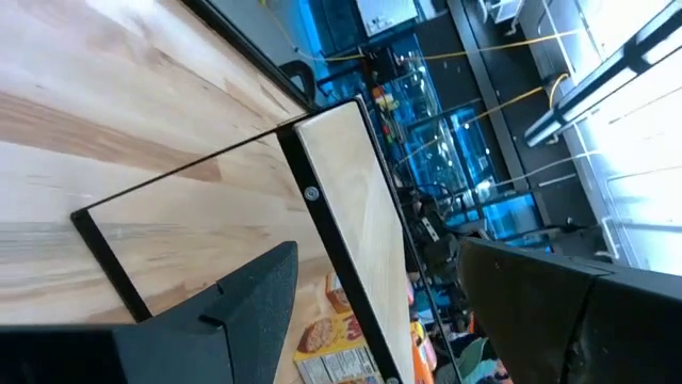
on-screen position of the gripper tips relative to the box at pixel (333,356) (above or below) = above
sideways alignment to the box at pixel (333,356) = left by 0.022 m
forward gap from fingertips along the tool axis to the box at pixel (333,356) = 0.182 m
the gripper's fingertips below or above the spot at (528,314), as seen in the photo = above
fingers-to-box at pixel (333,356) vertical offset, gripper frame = down by 0.226 m
